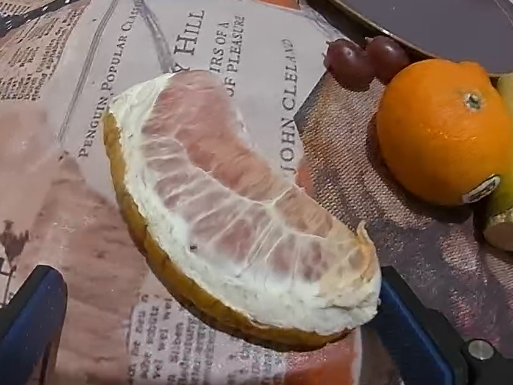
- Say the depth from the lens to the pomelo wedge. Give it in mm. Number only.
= 102
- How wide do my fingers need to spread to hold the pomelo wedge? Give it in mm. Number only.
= 50
